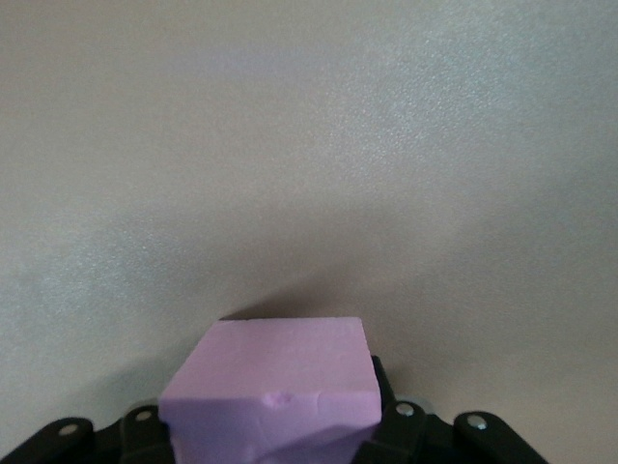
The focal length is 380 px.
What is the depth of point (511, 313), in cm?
15.7
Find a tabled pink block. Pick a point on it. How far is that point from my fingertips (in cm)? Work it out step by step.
Where the fingertips would meet: pixel (286, 369), depth ≈ 16.4 cm
Tabled pink block: pixel (268, 391), depth ≈ 10.5 cm
Ahead = object depth - fingertip depth = 10.5 - 16.4 = -5.9 cm
Right of the fingertips ≈ -0.1 cm
Down from the fingertips ≈ -1.5 cm
Total distance = √(ahead² + right² + down²) = √((-5.9)² + (-0.1)² + (-1.5)²) = 6.1 cm
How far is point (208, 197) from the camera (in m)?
0.154
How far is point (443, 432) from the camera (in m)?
0.108
